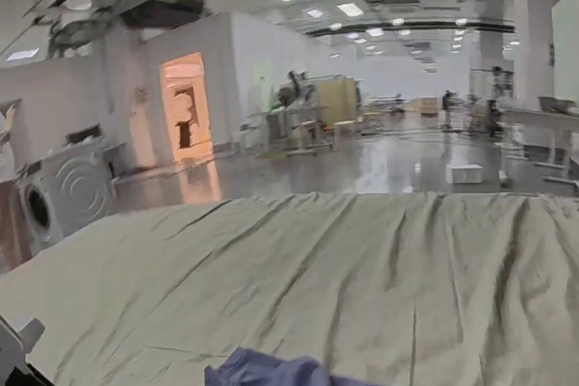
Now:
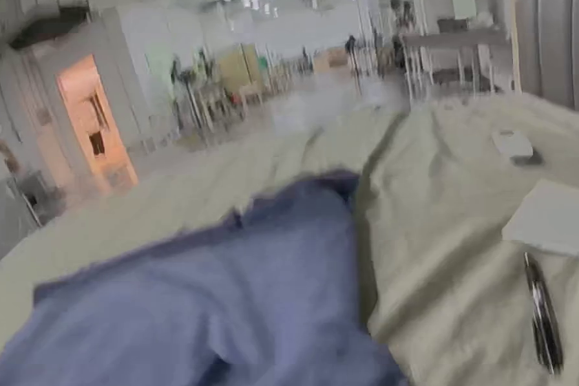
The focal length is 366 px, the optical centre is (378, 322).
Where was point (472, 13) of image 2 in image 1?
[574, 97]
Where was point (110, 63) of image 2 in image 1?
[215, 64]
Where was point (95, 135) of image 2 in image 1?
[184, 126]
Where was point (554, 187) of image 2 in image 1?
out of view
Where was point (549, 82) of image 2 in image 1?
out of view
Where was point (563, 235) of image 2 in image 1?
out of view
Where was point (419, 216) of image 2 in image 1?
[563, 362]
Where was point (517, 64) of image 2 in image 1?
out of view
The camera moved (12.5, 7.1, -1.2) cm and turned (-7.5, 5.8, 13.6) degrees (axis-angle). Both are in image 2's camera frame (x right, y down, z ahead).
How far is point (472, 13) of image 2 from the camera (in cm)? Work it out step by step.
Same point in image 1: (574, 97)
Lens distortion: too large to triangulate
Estimated depth ≈ 266.7 cm
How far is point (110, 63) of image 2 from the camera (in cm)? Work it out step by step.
Same point in image 1: (215, 64)
Lens distortion: too large to triangulate
Estimated depth ≈ 439.1 cm
